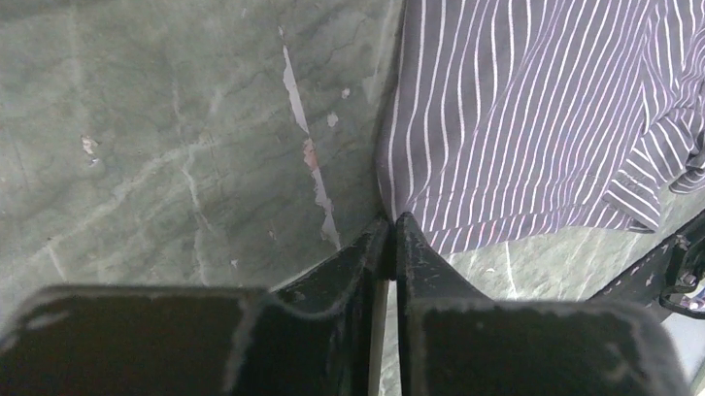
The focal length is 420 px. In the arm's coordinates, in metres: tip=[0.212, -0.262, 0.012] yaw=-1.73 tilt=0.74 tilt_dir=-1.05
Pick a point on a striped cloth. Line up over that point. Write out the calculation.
Striped cloth: pixel (594, 42)
Where the gripper would land: (389, 215)
Gap right in the picture ≈ 0.095 m
Gap up in the picture ≈ 0.054 m
Picture right, in the arm's axes = (cos(yaw), sin(yaw)) = (cos(-1.73), sin(-1.73)) = (-0.159, -0.987)
Picture up, in the arm's axes = (-sin(yaw), cos(yaw)) = (0.987, -0.159)
Move = gap right · picture right + gap up · picture up = 0.095 · (-0.159, -0.987) + 0.054 · (0.987, -0.159) = (0.038, -0.102) m
New position = tip + move = (0.212, -0.262) + (0.038, -0.102) = (0.250, -0.364) m
Distance to move = √(0.038² + (-0.102)²) = 0.109 m
Lined up to begin with (within 0.02 m)? 0.109 ≥ 0.02, so no
